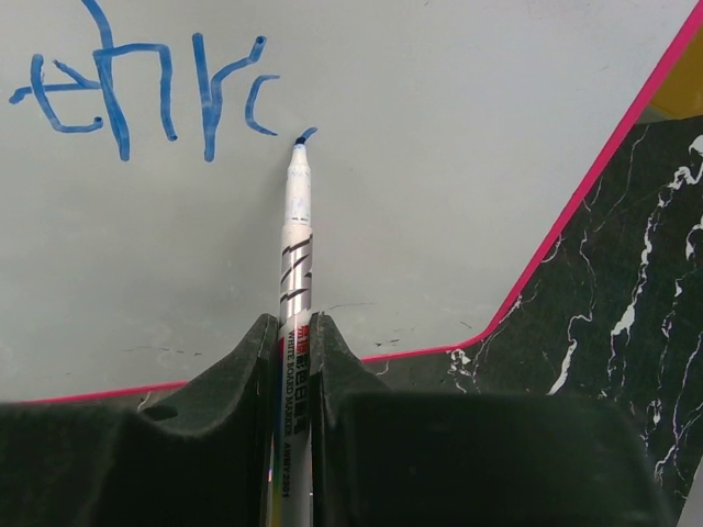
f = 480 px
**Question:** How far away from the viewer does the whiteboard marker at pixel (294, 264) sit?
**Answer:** 5.6 inches.

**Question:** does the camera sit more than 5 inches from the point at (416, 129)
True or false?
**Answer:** True.

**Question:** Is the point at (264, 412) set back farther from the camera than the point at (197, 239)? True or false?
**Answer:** False.

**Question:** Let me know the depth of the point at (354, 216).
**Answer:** 7.8 inches.

